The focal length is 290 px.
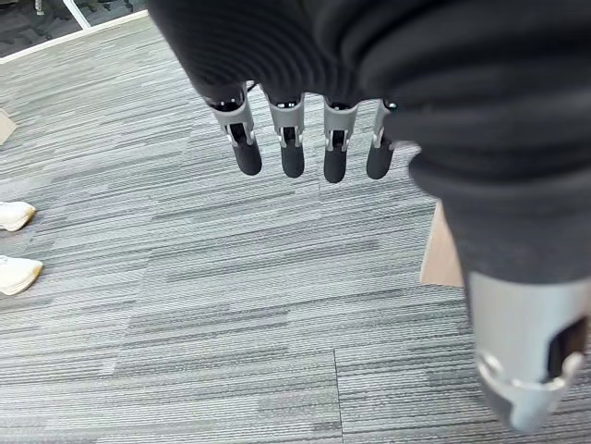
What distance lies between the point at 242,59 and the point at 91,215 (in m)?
0.94

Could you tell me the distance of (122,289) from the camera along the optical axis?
0.63m

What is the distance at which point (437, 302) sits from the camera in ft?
1.52

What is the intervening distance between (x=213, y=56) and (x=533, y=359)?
0.12 meters

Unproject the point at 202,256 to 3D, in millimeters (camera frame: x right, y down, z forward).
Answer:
(-216, 38, 632)

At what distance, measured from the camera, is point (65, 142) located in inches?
41.39

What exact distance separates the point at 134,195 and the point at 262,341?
0.60 metres

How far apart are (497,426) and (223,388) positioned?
0.39 meters

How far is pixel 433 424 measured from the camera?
1.247 ft

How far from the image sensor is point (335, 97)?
8.5 centimetres

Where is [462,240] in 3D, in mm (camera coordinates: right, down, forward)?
(40, 0, 72)

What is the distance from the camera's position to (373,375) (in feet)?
1.40

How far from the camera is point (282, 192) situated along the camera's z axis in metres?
0.70

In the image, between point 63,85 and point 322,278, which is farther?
point 63,85

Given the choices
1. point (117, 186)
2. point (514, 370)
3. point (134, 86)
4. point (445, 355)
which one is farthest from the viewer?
point (134, 86)

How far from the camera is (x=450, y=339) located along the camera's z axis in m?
0.43

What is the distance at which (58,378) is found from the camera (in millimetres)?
549

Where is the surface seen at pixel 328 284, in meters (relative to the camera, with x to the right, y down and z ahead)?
(0.048, 0.082, 0.524)

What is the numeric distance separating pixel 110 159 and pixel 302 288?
81.9 centimetres

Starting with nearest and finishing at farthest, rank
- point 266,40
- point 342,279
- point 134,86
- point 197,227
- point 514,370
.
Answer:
point 266,40 < point 514,370 < point 342,279 < point 197,227 < point 134,86

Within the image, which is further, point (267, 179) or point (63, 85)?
point (63, 85)

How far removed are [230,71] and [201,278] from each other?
56.5cm

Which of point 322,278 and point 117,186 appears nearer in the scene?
point 322,278
